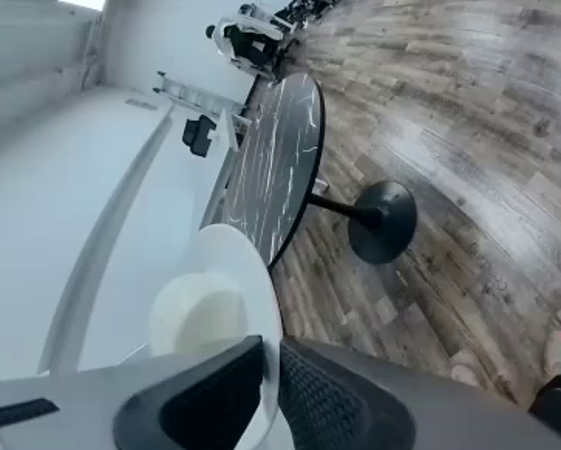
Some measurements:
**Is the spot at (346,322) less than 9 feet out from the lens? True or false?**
True

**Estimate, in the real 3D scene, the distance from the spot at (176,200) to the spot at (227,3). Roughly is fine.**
12 feet

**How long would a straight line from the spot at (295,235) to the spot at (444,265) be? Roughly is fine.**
4 feet

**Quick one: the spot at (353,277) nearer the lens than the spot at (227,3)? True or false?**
True

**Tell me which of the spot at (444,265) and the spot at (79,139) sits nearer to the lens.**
The spot at (444,265)

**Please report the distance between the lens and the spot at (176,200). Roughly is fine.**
7 feet

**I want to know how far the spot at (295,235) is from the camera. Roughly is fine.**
6 feet

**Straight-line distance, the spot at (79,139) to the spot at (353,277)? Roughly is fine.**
10 feet

